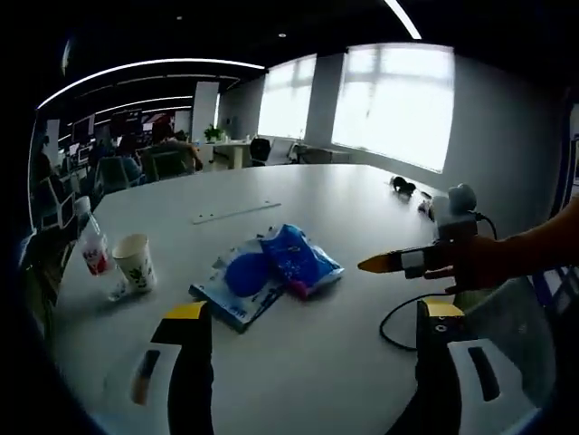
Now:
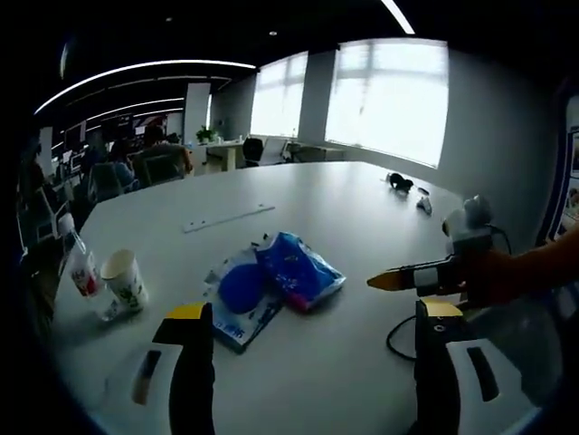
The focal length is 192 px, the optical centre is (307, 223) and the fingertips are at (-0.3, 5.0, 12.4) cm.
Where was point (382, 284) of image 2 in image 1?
[372, 267]
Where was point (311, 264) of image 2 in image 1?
[312, 254]
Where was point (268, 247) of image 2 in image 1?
[272, 238]
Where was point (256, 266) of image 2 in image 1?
[261, 255]
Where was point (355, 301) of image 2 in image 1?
[352, 291]
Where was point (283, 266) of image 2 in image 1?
[286, 255]
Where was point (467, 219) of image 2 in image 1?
[451, 206]
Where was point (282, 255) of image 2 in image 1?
[286, 245]
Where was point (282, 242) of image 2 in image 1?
[286, 233]
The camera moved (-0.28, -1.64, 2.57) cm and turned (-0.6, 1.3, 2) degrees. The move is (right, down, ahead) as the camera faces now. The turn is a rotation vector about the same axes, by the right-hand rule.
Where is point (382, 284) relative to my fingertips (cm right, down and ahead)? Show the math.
Match in image 1: (372, 267)
Lens distortion: too large to triangulate
Depth by eye ~ 22.3 cm
Right of the camera ~ 9.5 cm
Down from the camera ~ 7.7 cm
From the fingertips = (right, down, depth) - fingertips = (9.5, 7.7, 22.3) - (-0.3, 5.0, 12.4) = (9.8, 2.7, 9.9) cm
Between the fingers? no
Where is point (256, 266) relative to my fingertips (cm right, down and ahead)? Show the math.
Match in image 1: (261, 255)
Lens distortion: too large to triangulate
Depth by eye ~ 32.9 cm
Right of the camera ~ -9.2 cm
Down from the camera ~ 7.8 cm
From the fingertips = (right, down, depth) - fingertips = (-9.2, 7.8, 32.9) - (-0.3, 5.0, 12.4) = (-8.9, 2.8, 20.5) cm
Between the fingers? no
